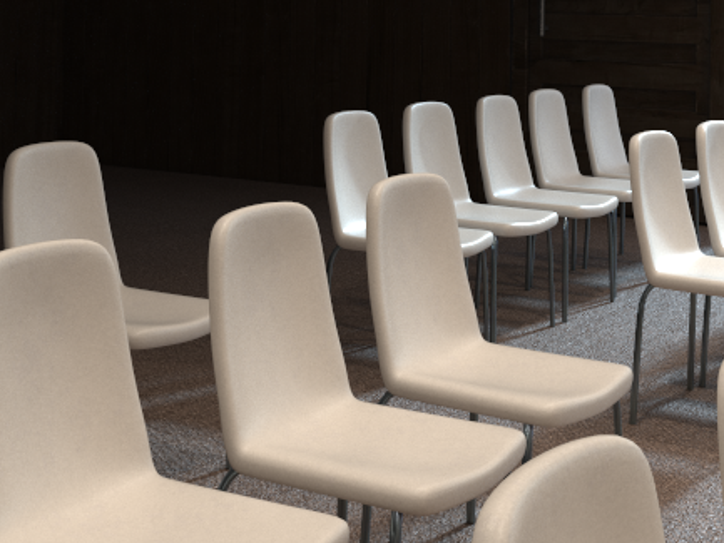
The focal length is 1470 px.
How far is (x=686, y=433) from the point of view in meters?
4.75

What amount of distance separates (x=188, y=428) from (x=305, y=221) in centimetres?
168

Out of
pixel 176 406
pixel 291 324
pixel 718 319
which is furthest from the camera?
pixel 718 319

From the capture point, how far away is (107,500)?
8.66 ft

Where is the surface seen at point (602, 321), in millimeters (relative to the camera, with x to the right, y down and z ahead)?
(999, 197, 6273)

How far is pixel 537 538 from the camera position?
1.43 meters

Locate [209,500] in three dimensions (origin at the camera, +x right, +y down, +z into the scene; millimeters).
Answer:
(-259, 378, 2635)

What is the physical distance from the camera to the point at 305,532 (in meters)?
2.50

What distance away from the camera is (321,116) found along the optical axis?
10.2m

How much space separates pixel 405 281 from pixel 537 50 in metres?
5.90

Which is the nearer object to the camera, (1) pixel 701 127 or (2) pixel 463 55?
(1) pixel 701 127

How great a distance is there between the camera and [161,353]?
560 cm

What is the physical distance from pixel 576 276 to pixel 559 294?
471 millimetres

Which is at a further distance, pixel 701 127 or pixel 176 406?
pixel 701 127

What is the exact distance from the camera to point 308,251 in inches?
125

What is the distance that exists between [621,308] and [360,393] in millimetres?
1835

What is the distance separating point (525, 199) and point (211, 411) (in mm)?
2169

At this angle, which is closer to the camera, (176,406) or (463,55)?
(176,406)

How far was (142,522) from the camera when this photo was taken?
2576 mm

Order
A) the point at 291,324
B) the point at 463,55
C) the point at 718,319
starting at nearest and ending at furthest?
the point at 291,324
the point at 718,319
the point at 463,55

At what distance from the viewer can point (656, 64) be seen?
8869 mm

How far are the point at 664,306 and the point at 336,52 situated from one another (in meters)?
4.08

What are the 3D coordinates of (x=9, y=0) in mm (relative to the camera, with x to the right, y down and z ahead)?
(-2636, -1987, 10772)
